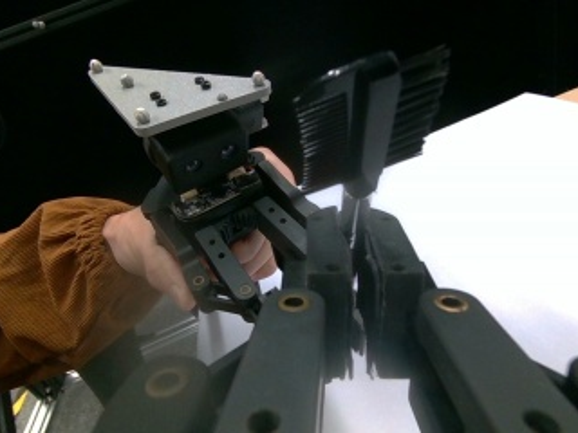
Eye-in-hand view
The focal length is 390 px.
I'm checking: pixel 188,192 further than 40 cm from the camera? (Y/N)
N.
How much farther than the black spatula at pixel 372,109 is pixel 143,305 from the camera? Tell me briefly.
Approximately 24.8 cm.
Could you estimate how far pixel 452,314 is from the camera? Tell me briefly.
Maybe 6.4 cm.
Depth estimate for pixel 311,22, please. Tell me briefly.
The depth is 75.0 cm.
